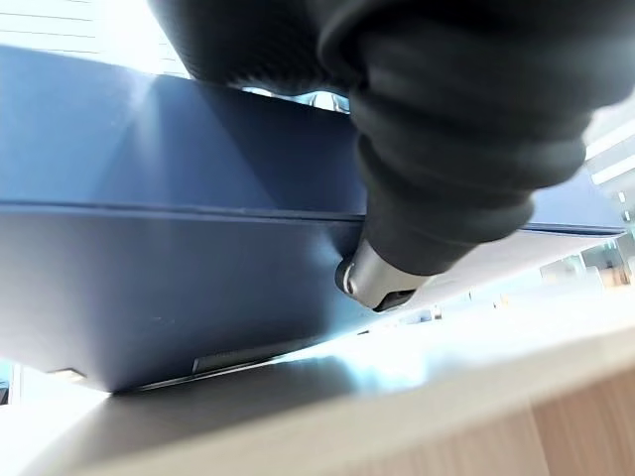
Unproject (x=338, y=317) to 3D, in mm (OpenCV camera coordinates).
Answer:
(9, 38, 183)

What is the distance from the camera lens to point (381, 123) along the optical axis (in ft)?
0.20

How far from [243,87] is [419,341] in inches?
7.07

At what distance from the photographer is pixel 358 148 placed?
74 mm

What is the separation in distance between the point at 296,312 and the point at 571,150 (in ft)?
0.44

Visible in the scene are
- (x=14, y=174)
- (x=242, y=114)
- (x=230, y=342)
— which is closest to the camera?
(x=14, y=174)

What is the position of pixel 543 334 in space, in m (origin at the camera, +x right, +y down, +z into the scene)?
(0.119, 0.044, 0.169)

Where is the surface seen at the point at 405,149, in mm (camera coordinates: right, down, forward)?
(16, -21, 61)

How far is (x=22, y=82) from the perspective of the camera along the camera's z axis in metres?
0.07

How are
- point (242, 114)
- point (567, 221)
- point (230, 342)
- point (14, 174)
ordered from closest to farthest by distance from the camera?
point (14, 174)
point (242, 114)
point (567, 221)
point (230, 342)

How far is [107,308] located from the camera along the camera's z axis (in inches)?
4.71

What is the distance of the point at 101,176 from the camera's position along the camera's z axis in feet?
0.26

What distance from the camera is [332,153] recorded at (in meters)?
0.10

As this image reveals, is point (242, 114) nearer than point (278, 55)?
No

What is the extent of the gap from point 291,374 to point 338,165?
0.505 feet

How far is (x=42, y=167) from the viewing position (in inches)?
2.90

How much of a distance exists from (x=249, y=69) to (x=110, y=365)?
0.593ft

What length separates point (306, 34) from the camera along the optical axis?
64 mm

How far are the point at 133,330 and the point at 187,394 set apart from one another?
6.9 cm

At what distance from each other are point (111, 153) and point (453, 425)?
0.12 meters

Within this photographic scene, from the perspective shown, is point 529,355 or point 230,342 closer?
point 529,355

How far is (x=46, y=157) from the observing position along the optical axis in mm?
74

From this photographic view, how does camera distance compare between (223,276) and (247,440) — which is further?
(223,276)
